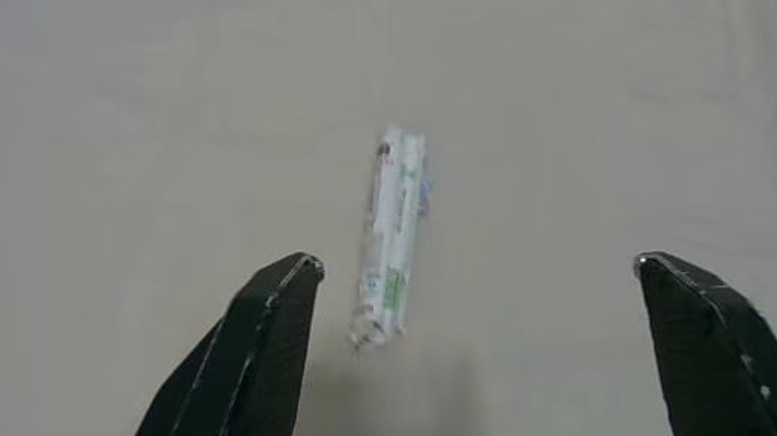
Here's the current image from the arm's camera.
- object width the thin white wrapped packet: 32 mm
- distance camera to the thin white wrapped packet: 363 mm
